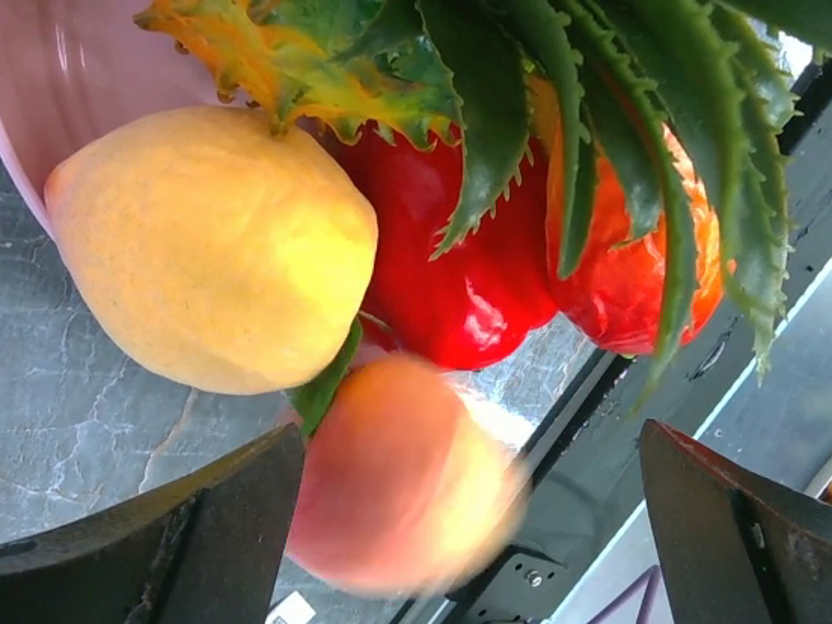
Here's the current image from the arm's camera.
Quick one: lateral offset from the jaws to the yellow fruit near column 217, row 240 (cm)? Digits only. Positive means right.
-5.6

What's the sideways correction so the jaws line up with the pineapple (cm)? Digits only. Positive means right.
-0.9

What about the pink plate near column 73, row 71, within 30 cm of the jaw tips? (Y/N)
Y

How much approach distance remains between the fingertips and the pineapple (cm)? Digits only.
2.4

